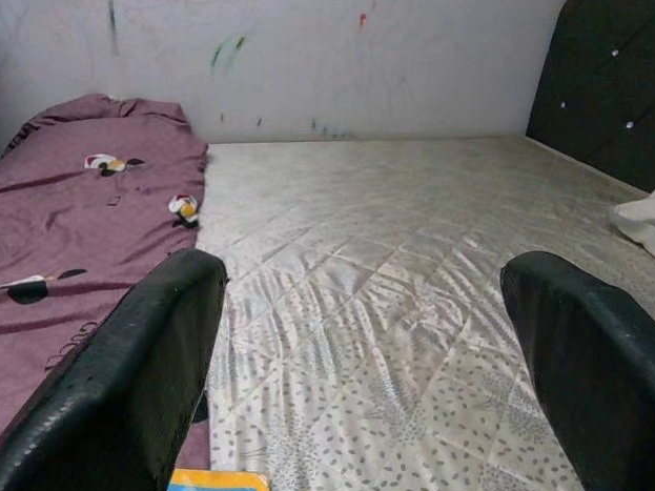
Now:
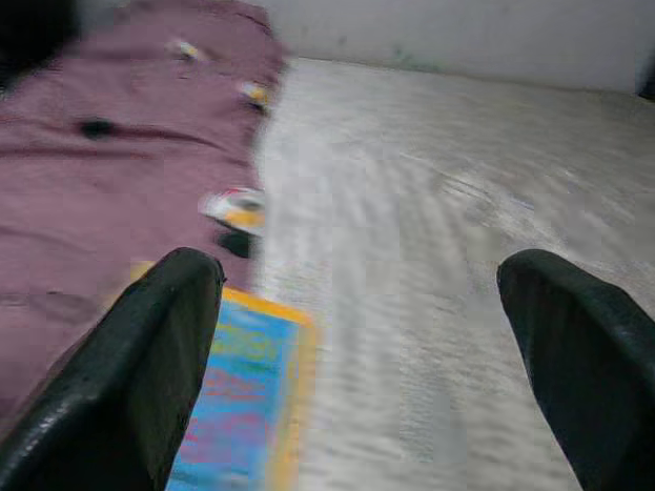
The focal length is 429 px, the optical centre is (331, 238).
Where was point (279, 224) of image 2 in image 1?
[222, 366]
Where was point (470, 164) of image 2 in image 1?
[389, 251]
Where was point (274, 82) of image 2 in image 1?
[200, 184]
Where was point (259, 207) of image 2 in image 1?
hidden
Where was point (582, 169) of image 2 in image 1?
[486, 235]
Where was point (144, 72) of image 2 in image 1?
[68, 201]
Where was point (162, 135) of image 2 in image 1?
[97, 286]
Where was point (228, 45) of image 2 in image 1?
[149, 151]
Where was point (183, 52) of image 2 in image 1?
[104, 168]
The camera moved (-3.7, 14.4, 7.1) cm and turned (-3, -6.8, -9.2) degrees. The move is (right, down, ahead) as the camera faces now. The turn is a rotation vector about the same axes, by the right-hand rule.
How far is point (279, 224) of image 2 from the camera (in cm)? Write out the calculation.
Match in image 1: (222, 366)
Lens distortion: small
With the camera's turn undone = (222, 366) rotated by (3, 6.8, 9.2) degrees = (259, 325)
Parallax in y = 325 - 224 = 101 px
Pixels from centre = 325 - 238 = 87 px
Depth = (focal length * move down - pixels from centre * move ahead) / parallax = (429 * 14.4 - 87 * 7.1) / 101 = (6177.6 - 617.7) / 101 = 5559.9 / 101 = 55.0 cm
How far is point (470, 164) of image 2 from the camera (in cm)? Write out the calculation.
Match in image 1: (389, 251)
Lens distortion: small
With the camera's turn undone = (389, 251) rotated by (3, 6.8, 9.2) degrees = (441, 242)
Parallax in y = 242 - 164 = 78 px
Pixels from centre = 242 - 238 = 4 px
Depth = (focal length * move down - pixels from centre * move ahead) / parallax = (429 * 14.4 - 4 * 7.1) / 78 = (6177.6 - 28.4) / 78 = 6149.2 / 78 = 78.8 cm
